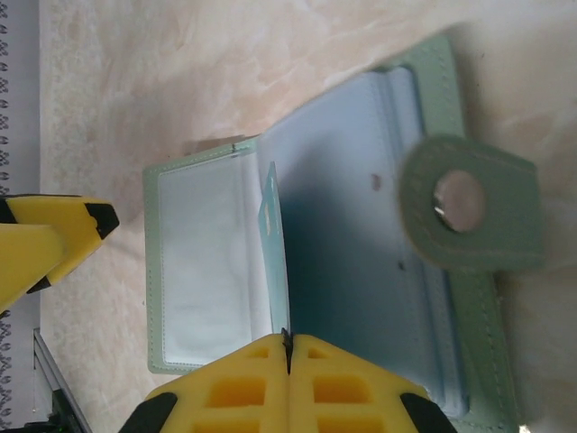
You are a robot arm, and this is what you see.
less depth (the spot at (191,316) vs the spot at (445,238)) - the spot at (445,238)
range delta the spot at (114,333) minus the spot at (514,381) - 225 millimeters
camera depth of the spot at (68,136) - 423 millimeters
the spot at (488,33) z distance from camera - 90 millimeters
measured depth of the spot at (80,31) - 377 millimeters
